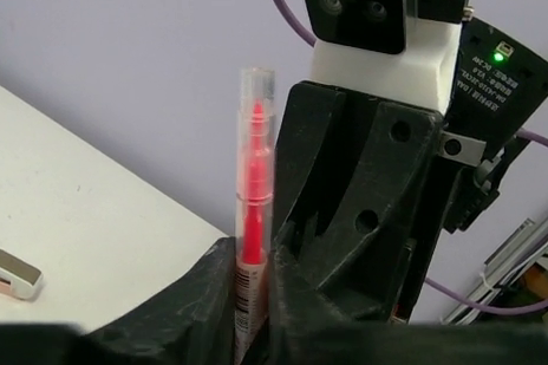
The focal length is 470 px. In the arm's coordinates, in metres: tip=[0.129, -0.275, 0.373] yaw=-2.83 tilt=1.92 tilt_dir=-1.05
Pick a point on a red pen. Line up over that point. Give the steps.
Red pen: pixel (253, 197)
Spot straight below the gripper: below the image
Gap right in the image ≈ -0.012 m
Gap up in the image ≈ -0.017 m (as if seen from straight overhead; perspective puts the point's pixel above the landing spot)
Image right, in the arm's axes = (cos(yaw), sin(yaw)) = (cos(-2.83), sin(-2.83)) = (-0.952, -0.307)
Image up, in the arm's axes = (-sin(yaw), cos(yaw)) = (0.307, -0.952)
Move = gap right × image right + gap up × image up = -0.012 × (-0.952, -0.307) + (-0.017) × (0.307, -0.952) = (0.006, 0.020) m
Target = tip + move = (0.129, -0.275) + (0.006, 0.020) = (0.135, -0.255) m
Distance to move = √(0.006² + 0.020²) = 0.021 m
Lined up to begin with (within 0.02 m)? 0.021 ≥ 0.02, so no
